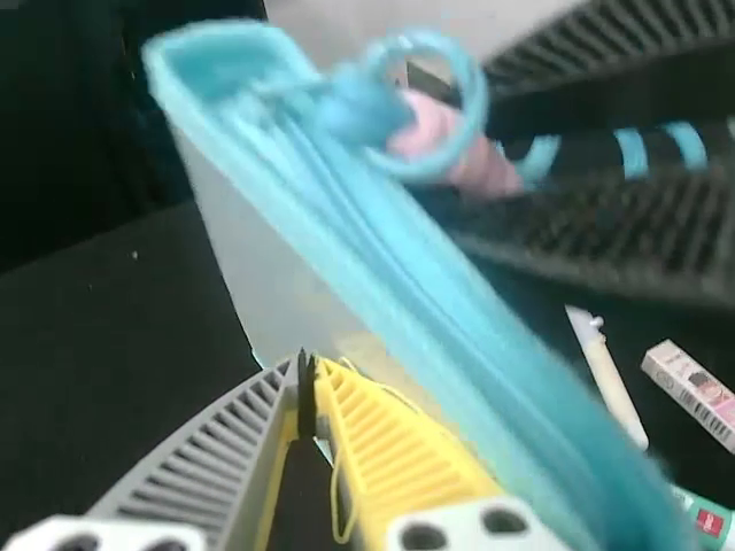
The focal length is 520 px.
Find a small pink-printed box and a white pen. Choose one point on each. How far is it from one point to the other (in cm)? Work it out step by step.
Small pink-printed box: pixel (689, 386), depth ≈ 27.4 cm
White pen: pixel (602, 367), depth ≈ 30.3 cm
Gap across the image ≈ 3.2 cm
Depth gap = 30.3 - 27.4 = 2.9 cm
Straight-line distance = √(gap across the image² + depth gap²) = √(3.2² + 2.9²) = 4.3 cm
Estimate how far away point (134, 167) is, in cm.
72.0
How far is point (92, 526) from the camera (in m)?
0.070
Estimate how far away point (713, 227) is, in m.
0.076
